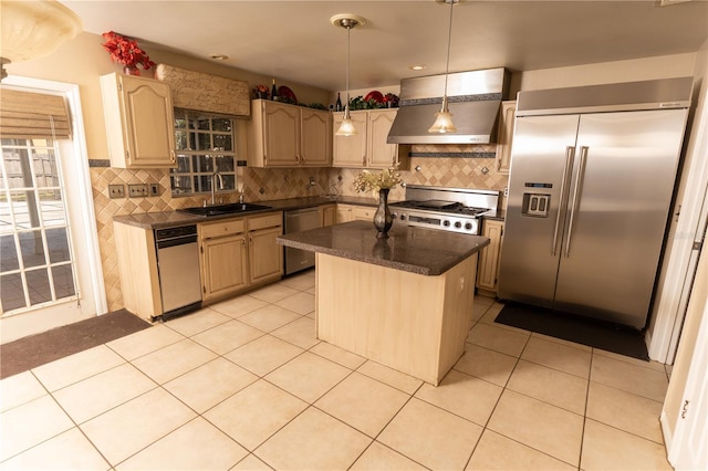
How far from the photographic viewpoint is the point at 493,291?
3.87 metres

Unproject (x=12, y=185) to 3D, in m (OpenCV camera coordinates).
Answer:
(-2.64, -0.39, 2.79)

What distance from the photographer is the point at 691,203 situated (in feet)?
7.96

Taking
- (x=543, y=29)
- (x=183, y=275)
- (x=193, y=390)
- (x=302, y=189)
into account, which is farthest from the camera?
(x=302, y=189)

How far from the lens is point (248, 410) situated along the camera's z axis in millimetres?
2131

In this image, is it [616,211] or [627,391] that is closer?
[627,391]

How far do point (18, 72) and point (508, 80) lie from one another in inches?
170

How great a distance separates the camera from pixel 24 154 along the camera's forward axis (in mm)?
2830

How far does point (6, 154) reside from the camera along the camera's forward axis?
274cm

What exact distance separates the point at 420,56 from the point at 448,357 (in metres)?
2.75

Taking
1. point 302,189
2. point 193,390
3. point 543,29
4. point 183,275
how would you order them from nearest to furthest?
point 193,390
point 543,29
point 183,275
point 302,189

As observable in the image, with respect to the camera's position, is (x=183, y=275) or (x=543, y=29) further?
(x=183, y=275)

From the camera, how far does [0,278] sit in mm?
2912

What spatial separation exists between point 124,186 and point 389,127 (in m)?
3.00

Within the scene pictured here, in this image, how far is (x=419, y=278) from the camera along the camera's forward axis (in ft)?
7.65

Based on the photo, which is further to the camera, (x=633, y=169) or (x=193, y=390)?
(x=633, y=169)

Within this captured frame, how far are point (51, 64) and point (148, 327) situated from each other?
223 centimetres

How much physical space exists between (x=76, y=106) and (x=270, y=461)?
3105 mm

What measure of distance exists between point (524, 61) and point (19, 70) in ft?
14.0

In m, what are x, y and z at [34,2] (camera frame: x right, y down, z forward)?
(-0.72, -0.52, 0.81)

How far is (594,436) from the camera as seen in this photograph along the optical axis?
78.0 inches

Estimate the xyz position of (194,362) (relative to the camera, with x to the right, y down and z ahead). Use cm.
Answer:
(-116, 92, 262)

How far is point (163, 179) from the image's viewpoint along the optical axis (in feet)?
11.8
